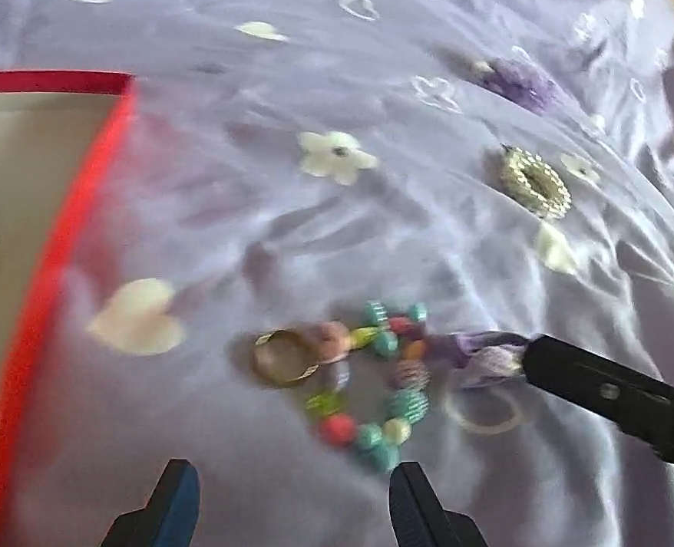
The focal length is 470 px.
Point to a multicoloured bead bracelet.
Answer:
(376,385)

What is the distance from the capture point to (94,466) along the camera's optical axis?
126 mm

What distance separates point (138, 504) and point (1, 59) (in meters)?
0.318

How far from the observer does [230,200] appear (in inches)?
8.73

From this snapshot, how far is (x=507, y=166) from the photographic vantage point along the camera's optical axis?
0.308 meters

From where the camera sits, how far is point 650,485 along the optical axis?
0.570 ft

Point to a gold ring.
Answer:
(280, 359)

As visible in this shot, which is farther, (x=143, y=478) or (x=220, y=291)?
(x=220, y=291)

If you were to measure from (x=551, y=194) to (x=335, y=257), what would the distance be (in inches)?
7.50

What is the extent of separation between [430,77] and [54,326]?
34.1 cm

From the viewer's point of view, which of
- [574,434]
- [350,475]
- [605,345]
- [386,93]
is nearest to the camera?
[350,475]

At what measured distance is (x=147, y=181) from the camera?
0.711ft

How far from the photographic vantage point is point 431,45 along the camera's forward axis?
42.8 cm

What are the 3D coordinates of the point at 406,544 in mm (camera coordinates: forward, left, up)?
(91, -16, -58)

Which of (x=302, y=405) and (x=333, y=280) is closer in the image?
(x=302, y=405)

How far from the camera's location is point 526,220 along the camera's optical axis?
0.932 ft

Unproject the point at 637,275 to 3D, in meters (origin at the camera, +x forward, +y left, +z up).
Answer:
(0.306, -0.226, 0.008)

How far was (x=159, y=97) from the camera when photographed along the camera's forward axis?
0.855ft

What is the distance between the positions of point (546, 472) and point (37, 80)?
33.0 centimetres
